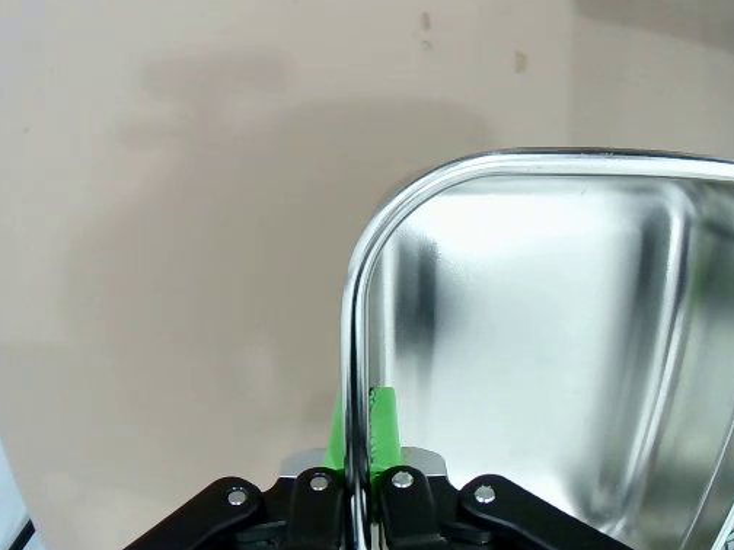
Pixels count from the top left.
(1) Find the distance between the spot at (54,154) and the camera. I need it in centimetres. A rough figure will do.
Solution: 28 centimetres
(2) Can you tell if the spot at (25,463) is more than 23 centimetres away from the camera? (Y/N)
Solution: Y
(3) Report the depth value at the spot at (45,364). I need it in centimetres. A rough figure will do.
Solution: 32 centimetres
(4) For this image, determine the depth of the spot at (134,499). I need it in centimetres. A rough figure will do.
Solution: 35 centimetres
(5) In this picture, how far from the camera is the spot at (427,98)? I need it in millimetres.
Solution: 284 millimetres
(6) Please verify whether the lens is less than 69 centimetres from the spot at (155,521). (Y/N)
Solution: Y
